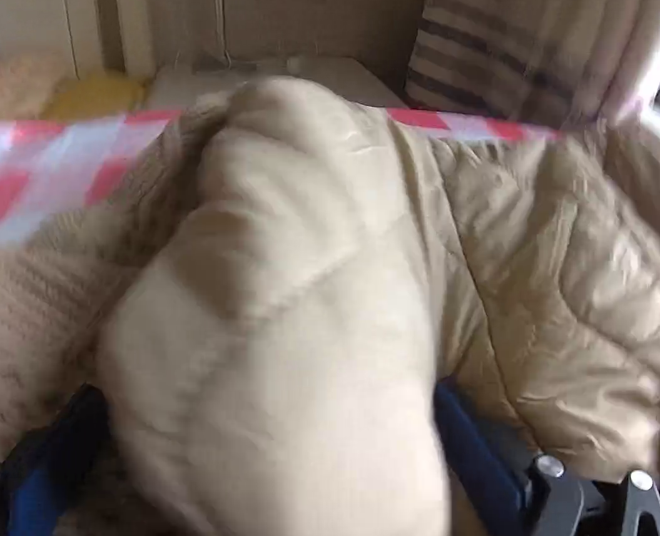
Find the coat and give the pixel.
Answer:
[286,321]

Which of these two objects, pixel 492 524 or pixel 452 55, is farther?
pixel 452 55

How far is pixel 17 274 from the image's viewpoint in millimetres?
112

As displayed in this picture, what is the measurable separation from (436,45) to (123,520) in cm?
87.7

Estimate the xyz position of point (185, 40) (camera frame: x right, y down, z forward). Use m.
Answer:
(-0.333, -0.571, 0.789)

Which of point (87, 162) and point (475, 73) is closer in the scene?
point (87, 162)

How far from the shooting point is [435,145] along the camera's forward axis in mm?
167

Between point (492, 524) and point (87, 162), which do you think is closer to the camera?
point (492, 524)

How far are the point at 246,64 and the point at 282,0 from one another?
0.211 meters

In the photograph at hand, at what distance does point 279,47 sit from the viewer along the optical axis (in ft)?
2.887

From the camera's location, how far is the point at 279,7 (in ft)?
2.633

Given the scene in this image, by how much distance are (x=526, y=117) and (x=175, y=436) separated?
757 millimetres

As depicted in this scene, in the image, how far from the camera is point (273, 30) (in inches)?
33.16

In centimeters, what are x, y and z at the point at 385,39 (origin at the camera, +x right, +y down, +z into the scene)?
(17.6, -62.8, 93.2)

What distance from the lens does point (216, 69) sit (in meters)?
0.760

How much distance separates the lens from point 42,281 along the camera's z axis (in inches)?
4.46

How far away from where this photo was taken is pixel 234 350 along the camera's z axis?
69 millimetres

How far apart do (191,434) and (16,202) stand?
0.728 feet
